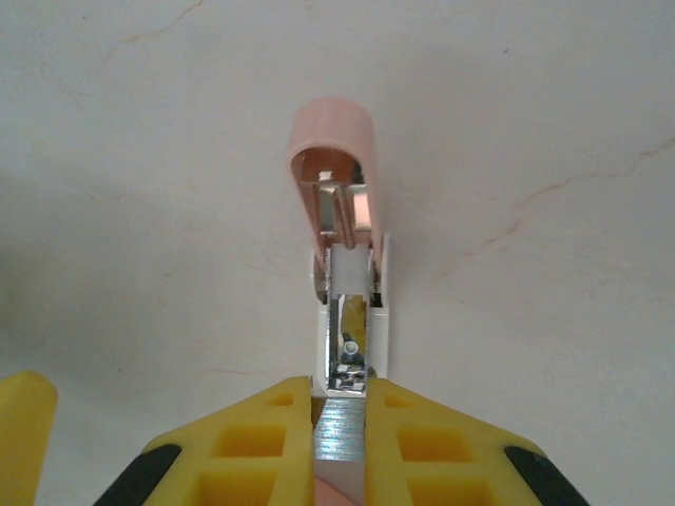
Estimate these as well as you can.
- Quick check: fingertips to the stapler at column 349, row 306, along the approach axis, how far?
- Approximately 2.1 in.
